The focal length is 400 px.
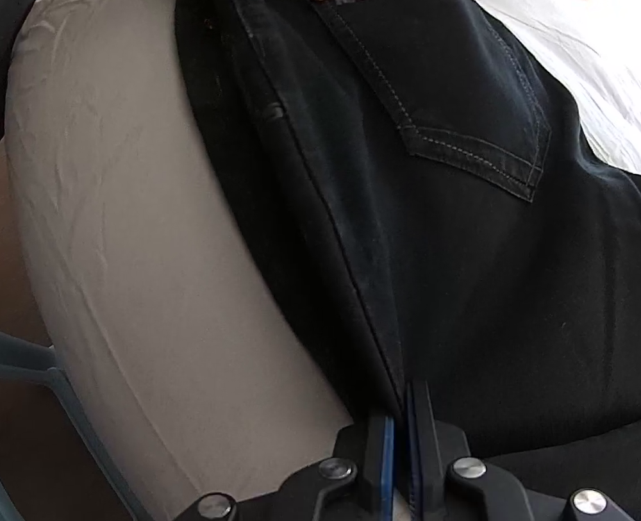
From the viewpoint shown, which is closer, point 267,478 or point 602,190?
point 267,478

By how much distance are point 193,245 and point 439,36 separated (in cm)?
16.3

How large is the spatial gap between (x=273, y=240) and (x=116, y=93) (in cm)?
11.3

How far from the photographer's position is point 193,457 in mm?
119

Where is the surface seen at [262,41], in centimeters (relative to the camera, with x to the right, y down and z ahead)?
(-2.9, -9.4, 15.2)

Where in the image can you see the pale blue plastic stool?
(4, 474)

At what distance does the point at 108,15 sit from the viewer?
7.14 inches

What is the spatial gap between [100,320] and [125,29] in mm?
164

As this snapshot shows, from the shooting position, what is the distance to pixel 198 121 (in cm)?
17.0

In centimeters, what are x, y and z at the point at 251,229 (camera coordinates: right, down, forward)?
(-2.7, -1.2, 15.5)

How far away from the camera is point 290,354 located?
5.57 inches

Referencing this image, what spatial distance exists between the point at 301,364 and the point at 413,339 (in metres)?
0.04

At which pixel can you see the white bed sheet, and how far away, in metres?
(126, 204), 0.147 metres

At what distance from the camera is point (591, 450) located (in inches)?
5.32

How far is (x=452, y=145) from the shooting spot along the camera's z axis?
17.3 cm

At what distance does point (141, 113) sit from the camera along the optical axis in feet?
0.54

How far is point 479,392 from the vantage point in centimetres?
13.8
